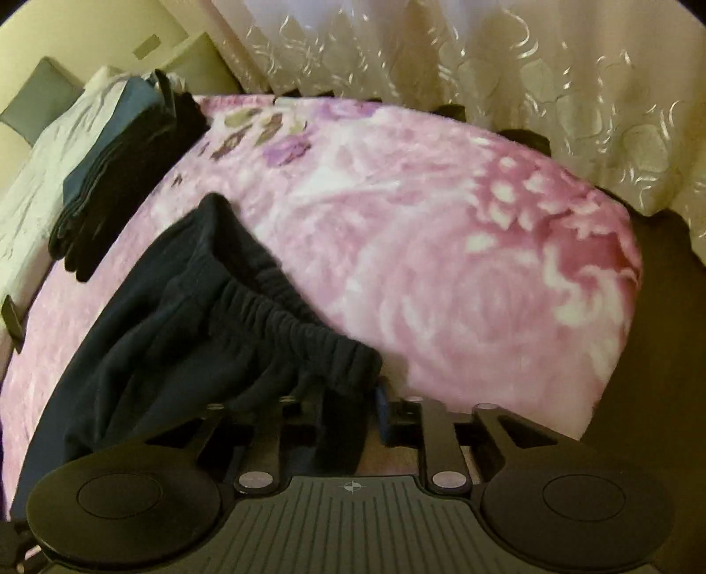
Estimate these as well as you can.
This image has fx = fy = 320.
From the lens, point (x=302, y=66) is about 104.2 centimeters away.
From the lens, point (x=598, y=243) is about 14.7 centimeters away.
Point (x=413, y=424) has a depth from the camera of 8.1 centimeters.
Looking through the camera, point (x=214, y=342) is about 18.3 centimeters away.
